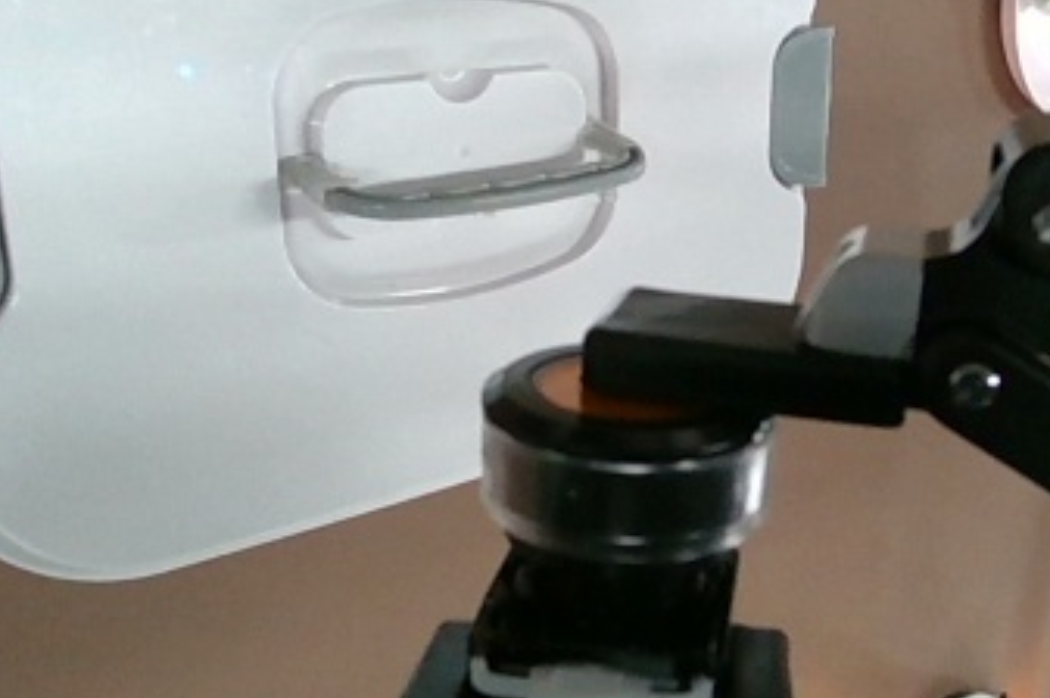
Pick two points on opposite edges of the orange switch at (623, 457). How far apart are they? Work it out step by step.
Actual size ≈ 3.0 cm
Edge pixels: (481, 442), (766, 474)
Size in pixels = √((766 - 481)² + (474 - 442)²) = 287 px
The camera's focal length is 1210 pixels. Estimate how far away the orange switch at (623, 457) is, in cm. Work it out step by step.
Depth = focal length · actual size / size in pixels = 1210 · 3.0 / 287 = 12.6 cm
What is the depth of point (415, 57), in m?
0.38
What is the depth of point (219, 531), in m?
0.37
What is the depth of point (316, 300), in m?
0.37
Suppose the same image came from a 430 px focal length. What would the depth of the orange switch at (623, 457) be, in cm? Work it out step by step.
Depth = focal length · actual size / size in pixels = 430 · 3.0 / 287 = 4.5 cm
